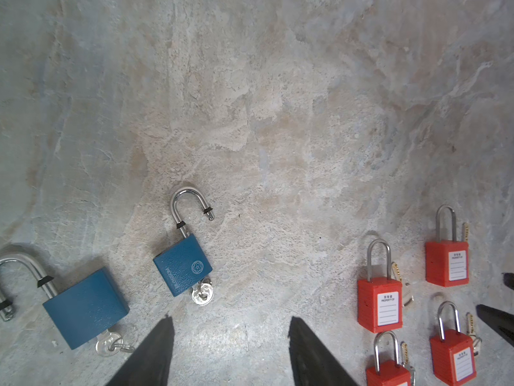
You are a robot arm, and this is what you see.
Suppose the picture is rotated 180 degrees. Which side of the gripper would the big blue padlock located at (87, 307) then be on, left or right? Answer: right
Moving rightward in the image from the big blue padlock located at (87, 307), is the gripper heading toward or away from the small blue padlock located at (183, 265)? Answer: toward
